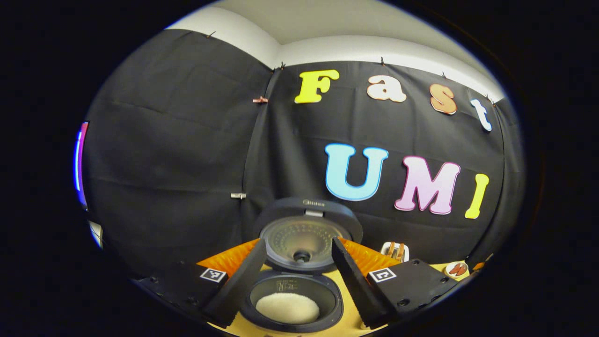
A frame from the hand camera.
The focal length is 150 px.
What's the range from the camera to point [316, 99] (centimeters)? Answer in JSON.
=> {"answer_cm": 84.3}
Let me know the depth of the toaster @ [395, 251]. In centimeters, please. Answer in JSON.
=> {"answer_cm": 41.4}
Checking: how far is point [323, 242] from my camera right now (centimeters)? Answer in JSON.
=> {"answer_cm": 29.3}
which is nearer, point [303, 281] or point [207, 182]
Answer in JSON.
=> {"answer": "point [303, 281]"}
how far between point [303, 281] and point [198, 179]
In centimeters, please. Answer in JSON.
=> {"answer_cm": 72.4}
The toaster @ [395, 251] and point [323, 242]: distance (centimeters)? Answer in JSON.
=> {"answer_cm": 38.2}
